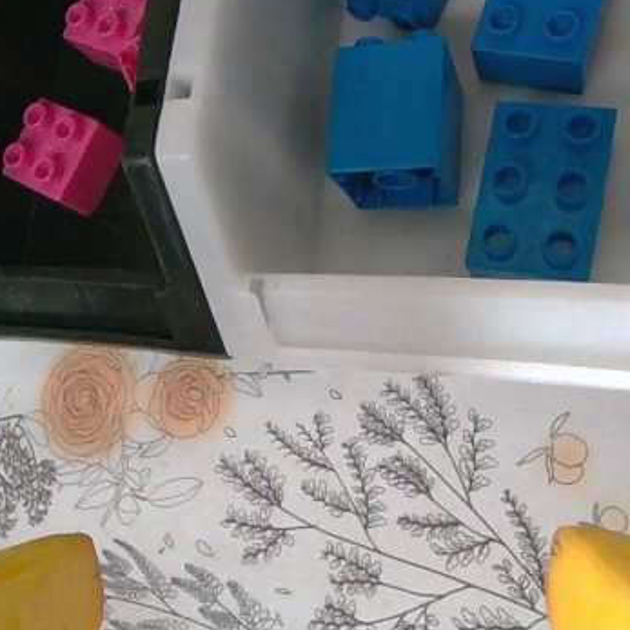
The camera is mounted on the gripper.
Question: Scanning the photo from right to left, which object comes up first: the pink brick @ column 66, row 157 or the dark-blue studded plastic brick @ column 551, row 151?
Answer: the dark-blue studded plastic brick

Question: In a 1x2 grid whose cells are indexed by increasing x, which cell contains the pink brick @ column 66, row 157, column 0 or column 1?
Answer: column 0

